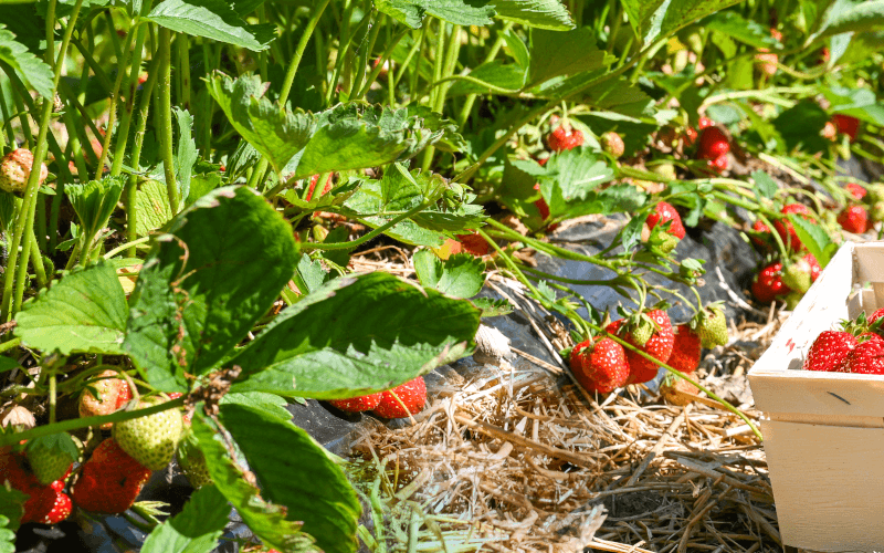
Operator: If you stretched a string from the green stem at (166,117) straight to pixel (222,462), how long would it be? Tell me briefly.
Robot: roughly 6.8 inches
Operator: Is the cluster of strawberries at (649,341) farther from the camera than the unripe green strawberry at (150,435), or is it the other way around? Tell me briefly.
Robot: Looks like the cluster of strawberries.
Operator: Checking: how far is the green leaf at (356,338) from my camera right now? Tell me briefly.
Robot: 14.2 inches.
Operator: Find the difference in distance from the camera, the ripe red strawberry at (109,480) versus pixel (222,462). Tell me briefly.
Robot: Looks like 3.0 inches.
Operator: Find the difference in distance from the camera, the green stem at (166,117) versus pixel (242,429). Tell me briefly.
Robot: 3.5 inches, approximately.
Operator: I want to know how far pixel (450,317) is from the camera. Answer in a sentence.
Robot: Its depth is about 14.2 inches.
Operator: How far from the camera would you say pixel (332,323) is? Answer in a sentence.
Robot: The camera is 14.0 inches from pixel (332,323).
